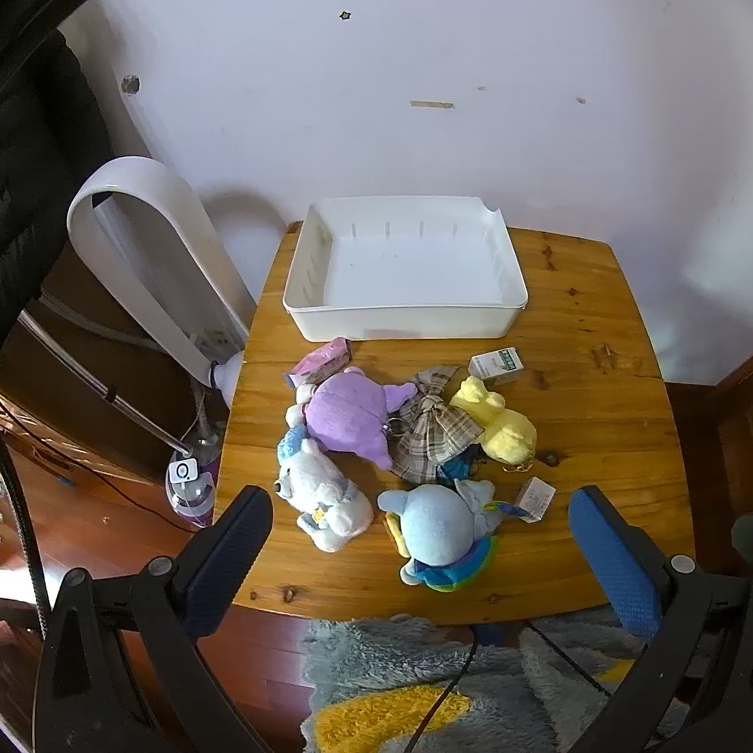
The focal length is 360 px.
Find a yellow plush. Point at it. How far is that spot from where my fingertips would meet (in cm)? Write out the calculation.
Where the fingertips would meet: at (417, 480), depth ≈ 13.1 cm
Yellow plush: at (507, 438), depth ≈ 35.3 cm
Forward = object depth − fingertip depth = 35.3 − 13.1 = 22.2 cm
Right of the fingertips ≈ 9.1 cm
Down from the fingertips ≈ 1.7 cm
Total distance = √(forward² + right² + down²) = √(22.2² + 9.1² + 1.7²) = 24.1 cm
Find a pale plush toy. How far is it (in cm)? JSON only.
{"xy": [336, 511], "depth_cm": 32.0}
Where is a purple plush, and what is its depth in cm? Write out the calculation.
Pixel: (346, 411)
Opposite edges: (343, 451), (368, 378)
Span in the image = √((368 − 343)² + (451 − 378)²) = 77 px
Actual span ≈ 8.4 cm
Depth = focal length × actual span / span in the image = 360 × 8.4 / 77 = 39.3 cm
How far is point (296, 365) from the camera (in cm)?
45.9
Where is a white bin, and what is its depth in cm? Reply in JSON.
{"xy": [379, 267], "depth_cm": 53.4}
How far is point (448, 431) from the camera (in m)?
0.35
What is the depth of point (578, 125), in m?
0.42
